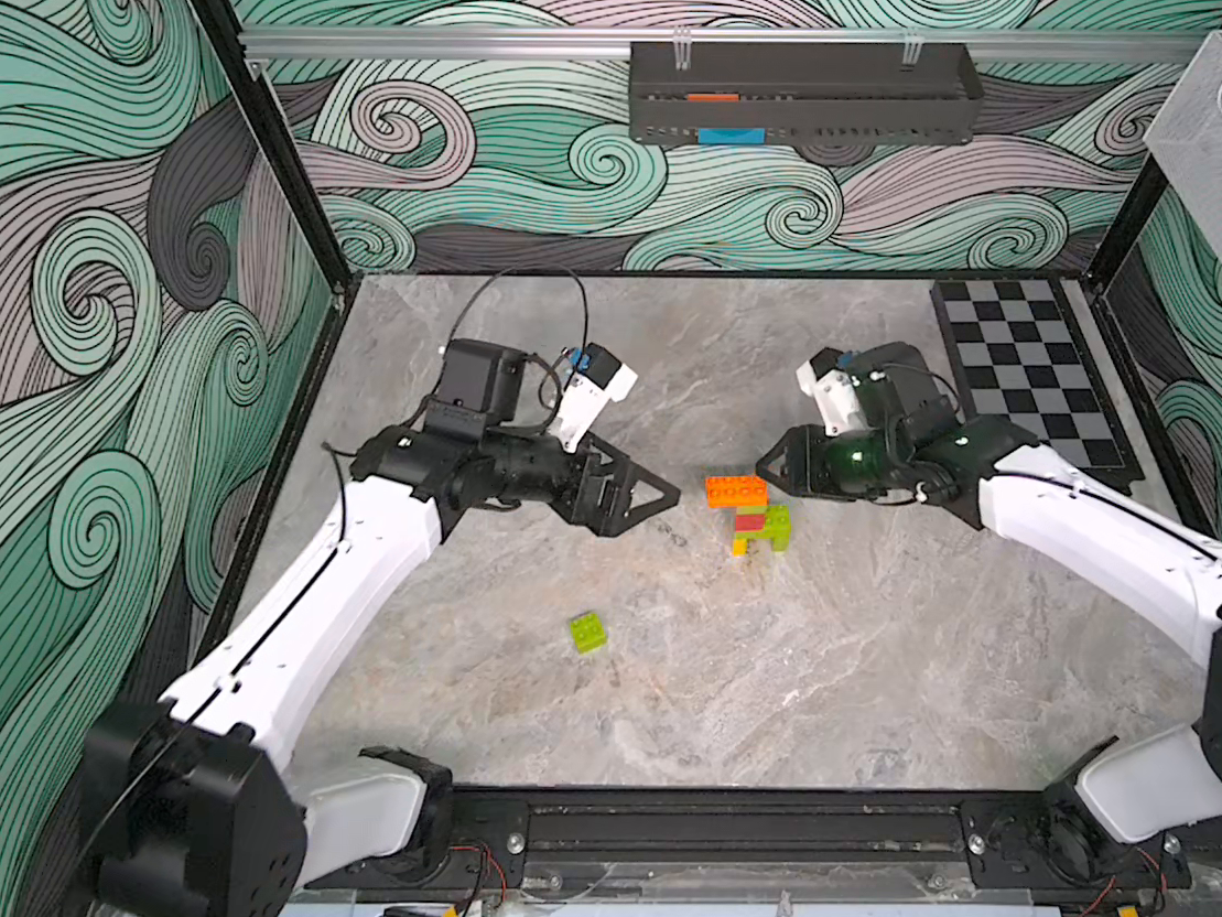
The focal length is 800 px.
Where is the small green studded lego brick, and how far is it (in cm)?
(587, 634), 87.1 cm
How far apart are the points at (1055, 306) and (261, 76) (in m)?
1.102
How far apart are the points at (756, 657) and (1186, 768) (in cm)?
42.6
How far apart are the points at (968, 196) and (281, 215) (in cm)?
98.0
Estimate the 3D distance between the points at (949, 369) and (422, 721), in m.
0.785
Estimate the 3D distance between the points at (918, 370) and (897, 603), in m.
0.365
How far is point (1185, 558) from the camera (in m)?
0.484
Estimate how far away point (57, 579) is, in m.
0.716
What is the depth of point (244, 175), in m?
1.029
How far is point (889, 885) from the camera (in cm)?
73.0
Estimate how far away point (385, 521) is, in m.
0.519
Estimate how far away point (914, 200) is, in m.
1.184
